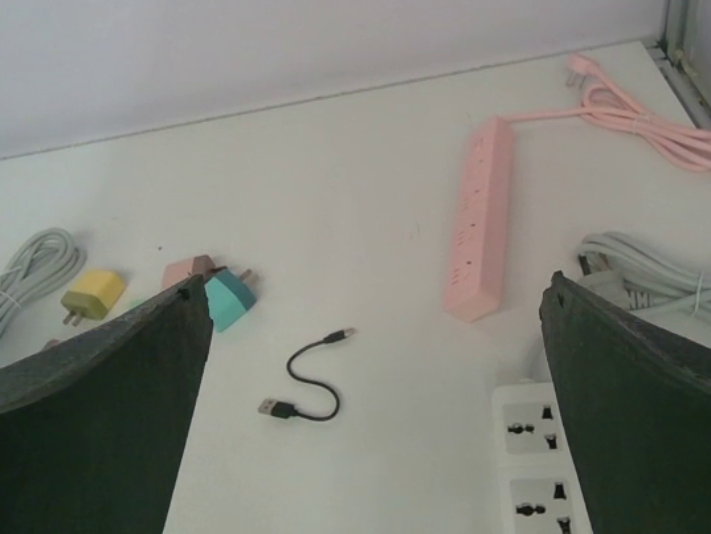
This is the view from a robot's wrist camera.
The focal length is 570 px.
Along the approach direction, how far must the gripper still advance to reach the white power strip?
1 cm
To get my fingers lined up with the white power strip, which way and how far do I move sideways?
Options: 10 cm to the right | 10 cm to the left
10 cm to the right
